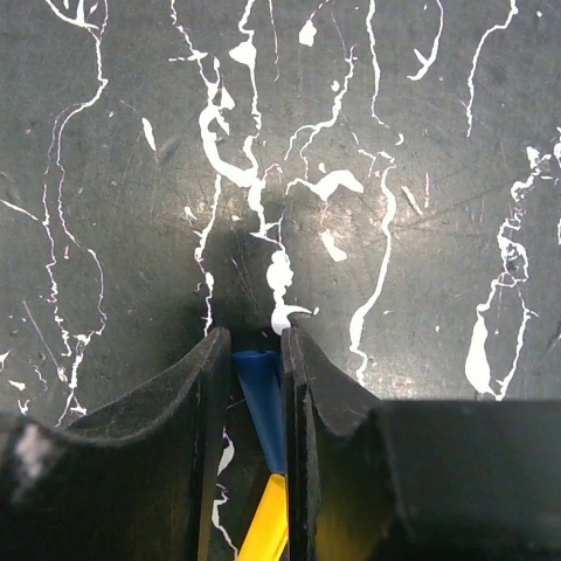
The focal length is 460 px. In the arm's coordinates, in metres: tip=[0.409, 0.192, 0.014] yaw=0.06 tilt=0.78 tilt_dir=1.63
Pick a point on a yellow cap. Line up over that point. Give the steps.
Yellow cap: pixel (264, 542)
Where the gripper would land: (255, 334)
Error right in the picture ≈ 0.004 m
Error up in the picture ≈ -0.068 m
Picture right, in the arm's axes = (cos(yaw), sin(yaw)) = (cos(0.06), sin(0.06)) = (0.998, 0.060)
Picture up, in the arm's axes = (-sin(yaw), cos(yaw)) = (-0.060, 0.998)
Move = error right × picture right + error up × picture up = 0.004 × (0.998, 0.060) + (-0.068) × (-0.060, 0.998) = (0.008, -0.068) m
New position = tip + move = (0.409, 0.192) + (0.008, -0.068) = (0.417, 0.124) m
Distance to move = √(0.008² + (-0.068)²) = 0.068 m
Lined up before moving (within 0.02 m)? 0.068 ≥ 0.02, so no
